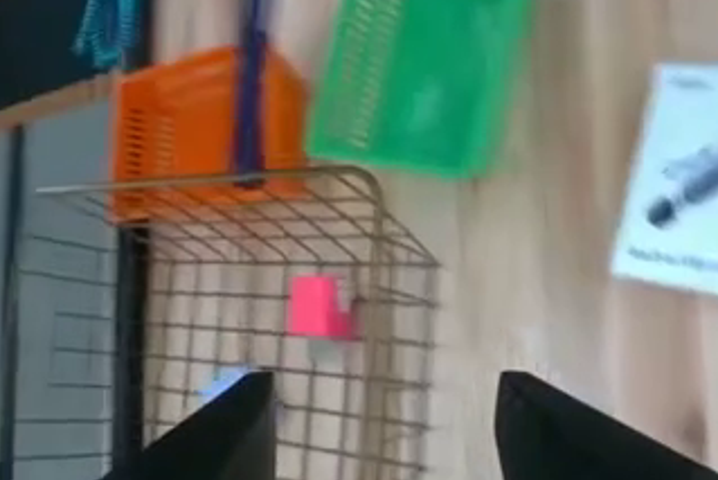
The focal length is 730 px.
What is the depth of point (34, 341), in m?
2.031
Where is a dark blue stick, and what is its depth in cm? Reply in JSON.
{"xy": [253, 23], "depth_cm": 47.4}
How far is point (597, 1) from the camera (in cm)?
42.7
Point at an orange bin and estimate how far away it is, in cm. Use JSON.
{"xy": [190, 111], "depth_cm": 58.7}
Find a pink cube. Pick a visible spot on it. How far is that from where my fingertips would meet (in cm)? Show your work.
Where the fingertips would meet: at (392, 407), depth ≈ 11.0 cm
Pink cube: at (318, 307), depth ≈ 46.4 cm
Ahead = object depth − fingertip depth = 46.4 − 11.0 = 35.4 cm
Right of the fingertips ≈ -1.4 cm
Down from the fingertips ≈ -0.1 cm
Straight-line distance = √(ahead² + right² + down²) = √(35.4² + (-1.4)² + (-0.1)²) = 35.4 cm
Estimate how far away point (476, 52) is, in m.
0.462
